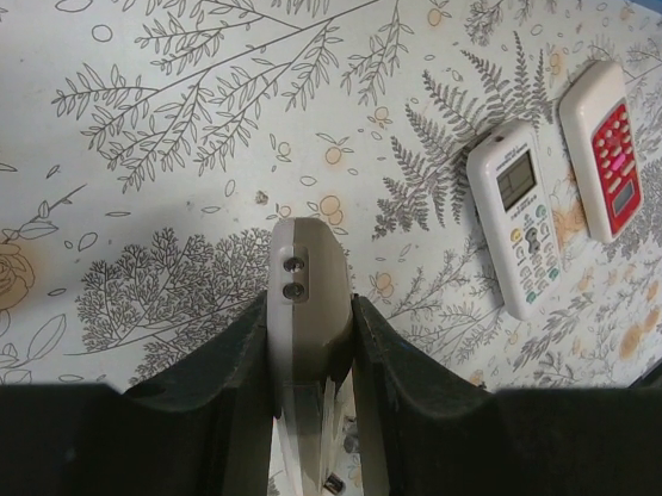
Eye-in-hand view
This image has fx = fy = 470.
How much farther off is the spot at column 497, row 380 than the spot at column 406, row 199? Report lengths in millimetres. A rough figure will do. 102 millimeters
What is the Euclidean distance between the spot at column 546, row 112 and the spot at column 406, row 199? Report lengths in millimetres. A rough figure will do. 124 millimeters
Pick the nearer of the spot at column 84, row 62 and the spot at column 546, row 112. the spot at column 84, row 62
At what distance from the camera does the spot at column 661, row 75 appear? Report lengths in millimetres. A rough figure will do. 367 millimeters
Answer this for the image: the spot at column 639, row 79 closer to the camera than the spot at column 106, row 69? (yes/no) no
